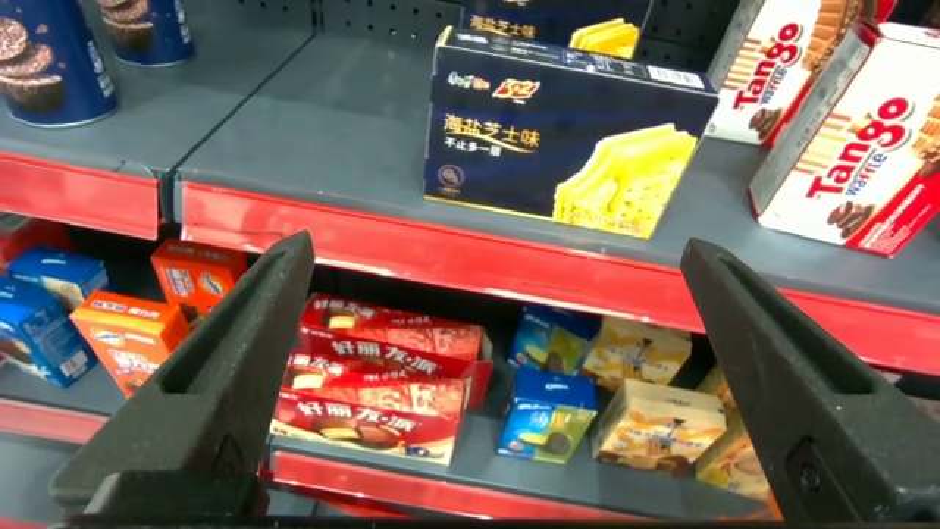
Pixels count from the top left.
<question>How long is the dark blue biscuit box at (566, 127)?</question>
<answer>roughly 13.8cm</answer>
<question>will need to grip the dark blue cracker box at (552, 403), how wide is it</question>
<answer>roughly 8.3cm</answer>
<question>Looking at the picture, what's the actual width of the dark blue biscuit box at (566, 127)?</question>
<answer>roughly 9.1cm</answer>
